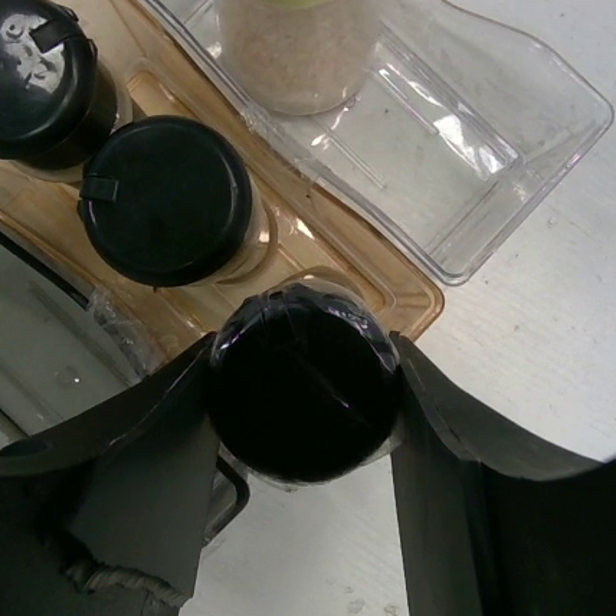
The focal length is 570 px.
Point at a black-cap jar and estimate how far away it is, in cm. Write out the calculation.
Location: (301, 382)
Opposite edges: (276, 478), (330, 293)
Apparent span = sqrt((330 - 276)^2 + (478 - 293)^2) = 193 px
Physical span: about 4.3 cm
Depth = focal length * physical span / apparent span = 570 * 4.3 / 193 = 12.7 cm
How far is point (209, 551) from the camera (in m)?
0.24
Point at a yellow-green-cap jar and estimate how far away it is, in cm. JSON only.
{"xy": [292, 5], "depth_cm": 15.9}
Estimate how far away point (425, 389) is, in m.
0.10
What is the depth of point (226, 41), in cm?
20.1
